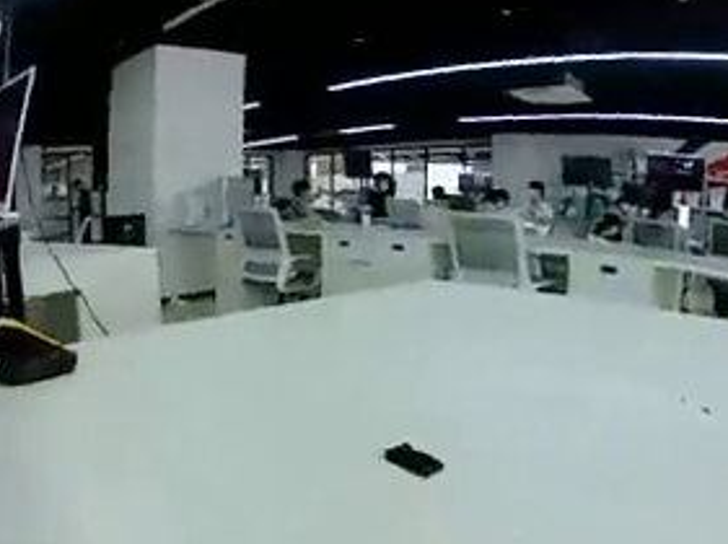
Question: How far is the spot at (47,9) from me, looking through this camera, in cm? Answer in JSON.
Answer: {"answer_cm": 377.5}

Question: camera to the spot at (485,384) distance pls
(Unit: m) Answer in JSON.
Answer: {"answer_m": 0.534}

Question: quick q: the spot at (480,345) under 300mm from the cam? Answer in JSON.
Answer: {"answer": false}

